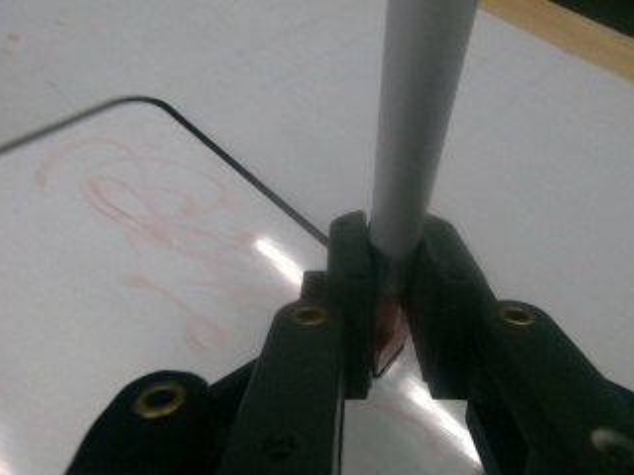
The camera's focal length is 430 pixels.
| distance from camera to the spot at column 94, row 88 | 210 mm |
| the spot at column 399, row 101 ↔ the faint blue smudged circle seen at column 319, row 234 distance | Not in this picture |
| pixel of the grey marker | column 419, row 119 |
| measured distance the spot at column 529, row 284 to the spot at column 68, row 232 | 166 mm |
